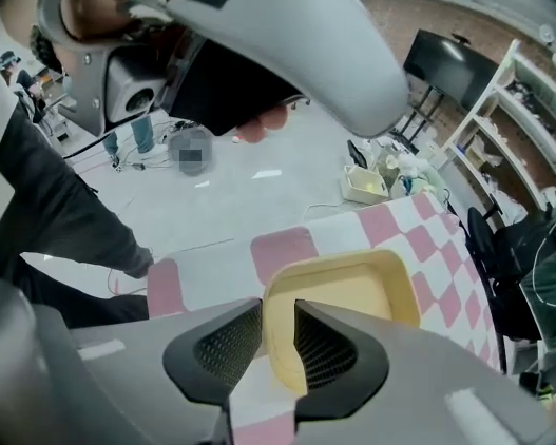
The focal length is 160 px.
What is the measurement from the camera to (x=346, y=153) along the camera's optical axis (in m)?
1.35

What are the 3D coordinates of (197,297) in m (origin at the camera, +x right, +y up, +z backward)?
(-0.083, -0.078, -0.145)

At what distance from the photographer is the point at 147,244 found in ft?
2.17

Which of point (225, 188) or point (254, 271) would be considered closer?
point (254, 271)

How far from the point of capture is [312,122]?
1.54 meters

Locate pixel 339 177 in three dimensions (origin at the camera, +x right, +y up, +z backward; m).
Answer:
(0.467, 0.344, -1.150)

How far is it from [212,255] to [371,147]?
78.32 inches

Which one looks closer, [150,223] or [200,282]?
[200,282]

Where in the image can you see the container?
[345,291]

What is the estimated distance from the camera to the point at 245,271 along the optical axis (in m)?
0.17

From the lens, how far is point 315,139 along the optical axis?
1362 mm

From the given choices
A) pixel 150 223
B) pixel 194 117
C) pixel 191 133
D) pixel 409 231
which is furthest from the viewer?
pixel 191 133

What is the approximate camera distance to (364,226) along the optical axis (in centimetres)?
22.4

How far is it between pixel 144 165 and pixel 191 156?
367 millimetres

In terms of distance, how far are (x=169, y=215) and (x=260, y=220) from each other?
1.639 feet

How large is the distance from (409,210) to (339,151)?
1285mm

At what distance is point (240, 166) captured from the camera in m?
1.02

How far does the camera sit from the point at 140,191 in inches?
31.17
